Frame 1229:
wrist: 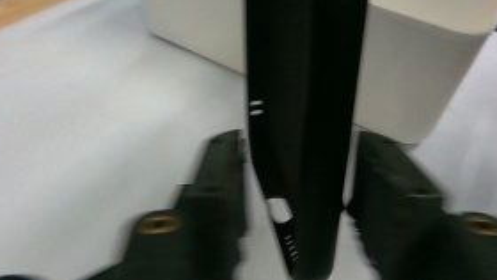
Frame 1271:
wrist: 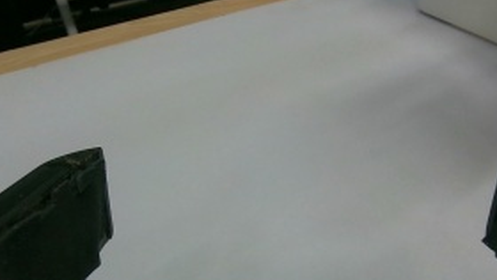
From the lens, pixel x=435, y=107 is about 29.2 cm away.
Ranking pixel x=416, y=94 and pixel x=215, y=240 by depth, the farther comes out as pixel x=416, y=94.
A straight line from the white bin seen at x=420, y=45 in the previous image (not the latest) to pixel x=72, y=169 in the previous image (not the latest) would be 22.3 cm long.
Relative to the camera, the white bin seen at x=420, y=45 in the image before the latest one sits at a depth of 21.6 cm.
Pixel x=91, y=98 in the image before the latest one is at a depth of 29.7 cm.
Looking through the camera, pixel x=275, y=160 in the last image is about 25.3 cm away.
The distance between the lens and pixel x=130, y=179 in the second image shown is 24.3 cm.
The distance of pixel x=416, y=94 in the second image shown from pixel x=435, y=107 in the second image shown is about 2.1 cm.
